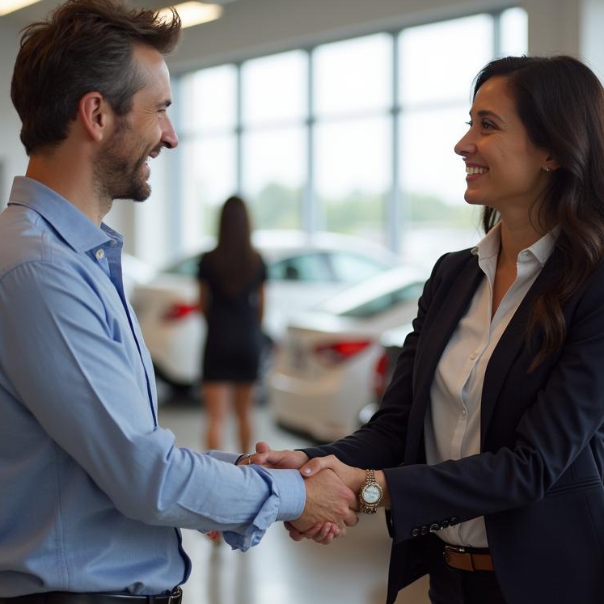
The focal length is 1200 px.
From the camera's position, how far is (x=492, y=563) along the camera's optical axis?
220 centimetres

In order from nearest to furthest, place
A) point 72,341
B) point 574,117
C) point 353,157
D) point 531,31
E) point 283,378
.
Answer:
point 72,341, point 574,117, point 283,378, point 531,31, point 353,157

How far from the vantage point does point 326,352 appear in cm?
784

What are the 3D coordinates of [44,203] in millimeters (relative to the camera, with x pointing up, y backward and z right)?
(164, -1996, -430)

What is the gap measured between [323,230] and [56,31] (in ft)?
46.4

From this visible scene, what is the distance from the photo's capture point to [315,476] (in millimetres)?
2359

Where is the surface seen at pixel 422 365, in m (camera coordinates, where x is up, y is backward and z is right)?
(-0.13, -2.42, 0.24)

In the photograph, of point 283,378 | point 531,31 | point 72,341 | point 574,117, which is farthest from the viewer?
point 531,31

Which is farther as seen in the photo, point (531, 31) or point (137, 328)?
point (531, 31)

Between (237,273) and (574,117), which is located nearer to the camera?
(574,117)

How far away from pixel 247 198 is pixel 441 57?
4.39m

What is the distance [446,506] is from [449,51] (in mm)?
12161

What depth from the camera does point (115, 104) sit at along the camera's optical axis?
6.65ft

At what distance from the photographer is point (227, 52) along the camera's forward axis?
16709mm

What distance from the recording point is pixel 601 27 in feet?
37.9

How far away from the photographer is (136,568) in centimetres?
198

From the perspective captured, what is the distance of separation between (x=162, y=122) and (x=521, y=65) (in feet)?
2.38

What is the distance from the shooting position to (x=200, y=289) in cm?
760

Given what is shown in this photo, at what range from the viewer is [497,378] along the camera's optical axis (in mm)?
2219

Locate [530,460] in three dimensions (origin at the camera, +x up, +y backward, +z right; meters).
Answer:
(-0.28, -2.11, 0.40)

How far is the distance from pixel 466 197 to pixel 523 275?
0.24 metres

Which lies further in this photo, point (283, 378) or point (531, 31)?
point (531, 31)

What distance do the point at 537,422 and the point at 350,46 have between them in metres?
13.5
